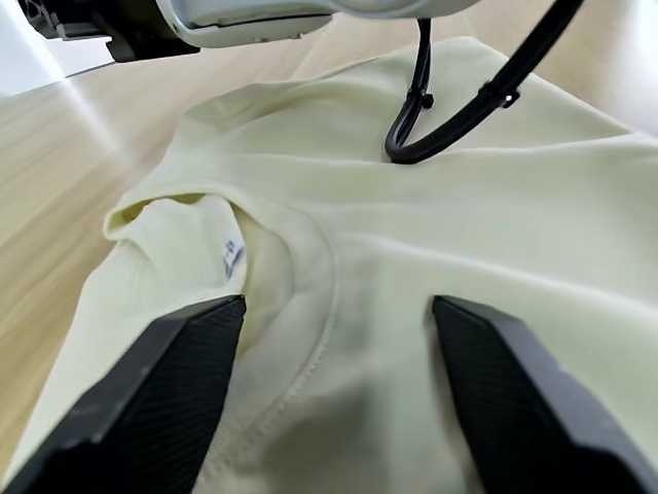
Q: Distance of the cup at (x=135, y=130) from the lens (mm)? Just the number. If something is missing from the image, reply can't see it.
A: can't see it
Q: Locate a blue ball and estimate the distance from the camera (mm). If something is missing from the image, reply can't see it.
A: can't see it
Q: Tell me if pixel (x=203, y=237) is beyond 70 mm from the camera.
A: yes
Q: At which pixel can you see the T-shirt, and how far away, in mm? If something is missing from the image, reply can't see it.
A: (x=463, y=237), 122 mm
